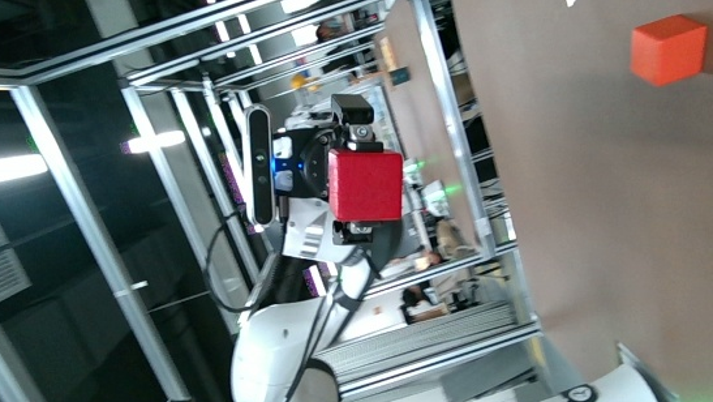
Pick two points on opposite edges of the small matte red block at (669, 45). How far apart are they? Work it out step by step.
Physical size ≈ 6.7 cm
Edges: (669, 17), (669, 82)
Size in the image = 82 - 17 = 65 px
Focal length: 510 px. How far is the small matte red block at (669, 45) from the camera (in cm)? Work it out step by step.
Depth = focal length · physical size / size in the image = 510 · 6.7 / 65 = 52.6 cm
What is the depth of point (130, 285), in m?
1.50
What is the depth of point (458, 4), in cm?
136.3
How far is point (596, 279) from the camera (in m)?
1.01
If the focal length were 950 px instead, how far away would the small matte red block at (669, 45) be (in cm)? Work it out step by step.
Depth = focal length · physical size / size in the image = 950 · 6.7 / 65 = 97.9 cm
